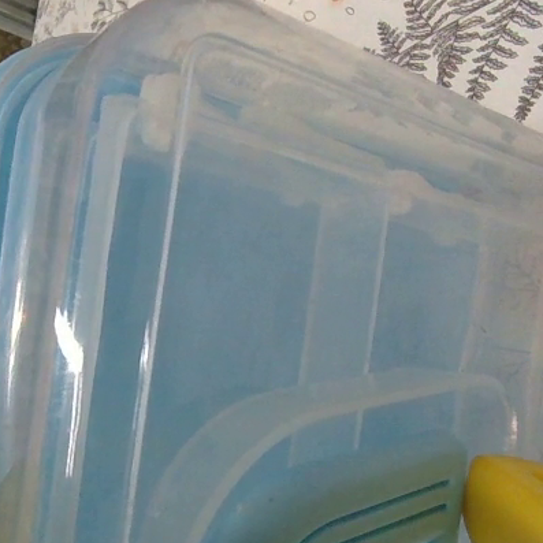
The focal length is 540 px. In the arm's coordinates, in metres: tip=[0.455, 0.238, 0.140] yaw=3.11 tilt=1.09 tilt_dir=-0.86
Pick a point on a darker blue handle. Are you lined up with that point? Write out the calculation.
Darker blue handle: at (360, 517)
Going straight down, the gripper lands at: (206, 487)
Offset right in the image ≈ 0.017 m
Offset up in the image ≈ -0.004 m
Image right, in the arm's axes = (cos(yaw), sin(yaw)) = (cos(3.11), sin(3.11)) = (-1.000, 0.032)
Image up, in the arm's axes = (-sin(yaw), cos(yaw)) = (-0.032, -1.000)
Move = offset right × image right + offset up × image up = 0.017 × (-1.000, 0.032) + (-0.004) × (-0.032, -1.000) = (-0.017, 0.005) m
Goal = tip + move = (0.455, 0.238) + (-0.017, 0.005) = (0.438, 0.243) m
Length of the move = √((-0.017)² + 0.005²) = 0.018 m
Lined up (within 0.02 m)? 0.018 < 0.02, so yes
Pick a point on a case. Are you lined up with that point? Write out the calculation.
Case: at (305, 230)
Going straight down, the gripper lands at: (206, 487)
Offset right in the image ≈ 0.018 m
Offset up in the image ≈ 0.046 m
Image right, in the arm's axes = (cos(yaw), sin(yaw)) = (cos(3.11), sin(3.11)) = (-1.000, 0.032)
Image up, in the arm's axes = (-sin(yaw), cos(yaw)) = (-0.032, -1.000)
Move = offset right × image right + offset up × image up = 0.018 × (-1.000, 0.032) + 0.046 × (-0.032, -1.000) = (-0.019, -0.045) m
Goal = tip + move = (0.455, 0.238) + (-0.019, -0.045) = (0.436, 0.193) m
Length of the move = √((-0.019)² + (-0.045)²) = 0.049 m
Lined up (within 0.02 m)? 0.049 ≥ 0.02, so no
